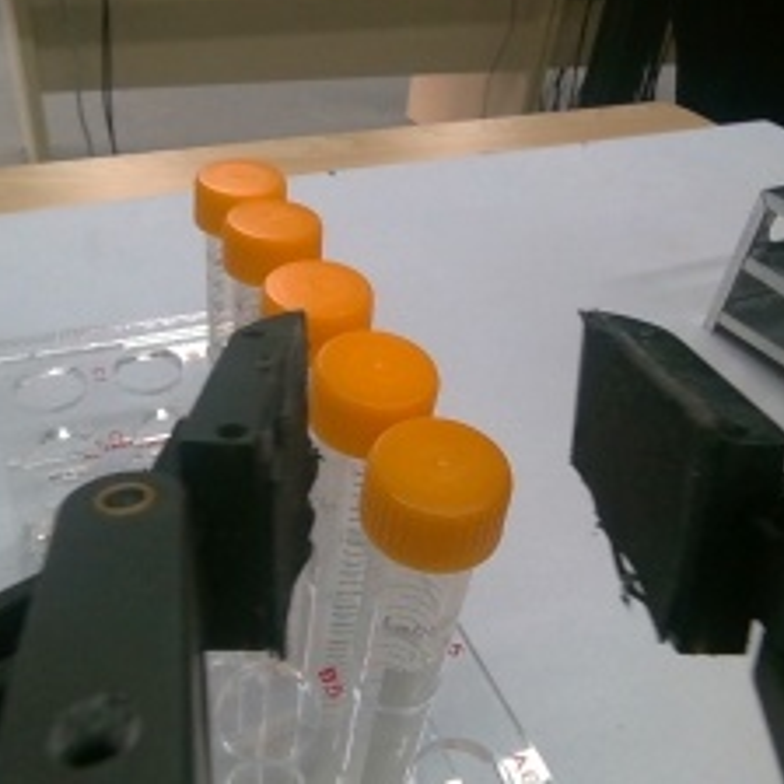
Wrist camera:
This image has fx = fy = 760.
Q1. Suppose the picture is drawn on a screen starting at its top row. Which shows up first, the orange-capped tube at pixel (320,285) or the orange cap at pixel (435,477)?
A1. the orange-capped tube

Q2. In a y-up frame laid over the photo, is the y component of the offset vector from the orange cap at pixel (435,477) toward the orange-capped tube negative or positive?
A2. positive

